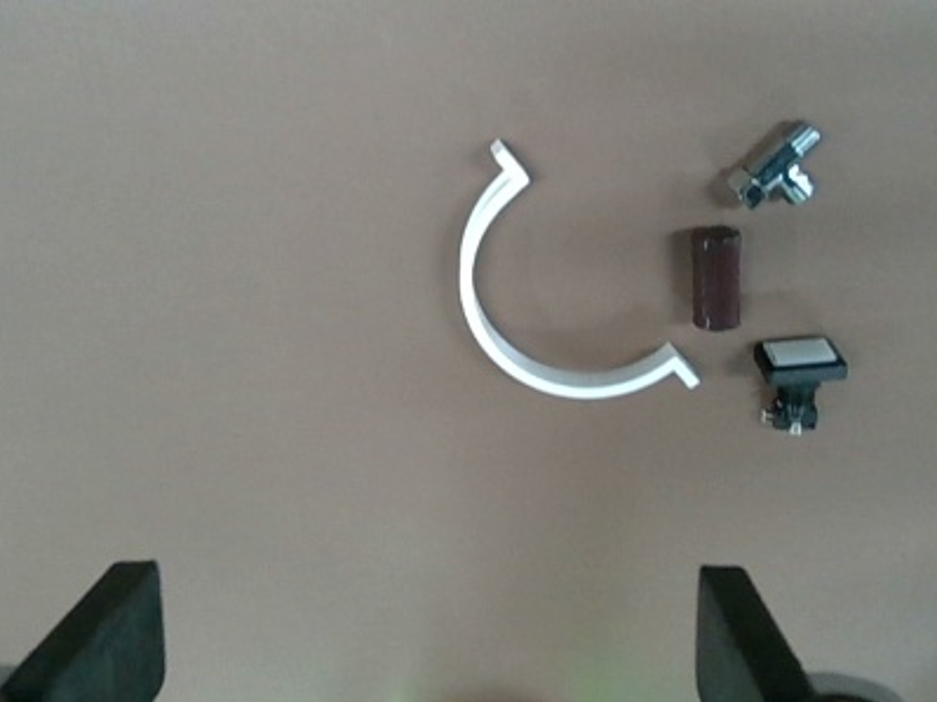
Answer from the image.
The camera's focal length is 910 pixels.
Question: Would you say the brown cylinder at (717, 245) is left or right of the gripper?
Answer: My answer: right.

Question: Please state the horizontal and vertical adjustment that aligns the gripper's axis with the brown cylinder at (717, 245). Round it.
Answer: Move 15 centimetres right and 4 centimetres up.

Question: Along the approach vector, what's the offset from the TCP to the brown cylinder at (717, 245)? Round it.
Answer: The brown cylinder at (717, 245) is 39 centimetres ahead.

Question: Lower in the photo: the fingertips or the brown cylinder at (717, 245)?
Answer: In the photo, the fingertips appear lower than the brown cylinder at (717, 245).

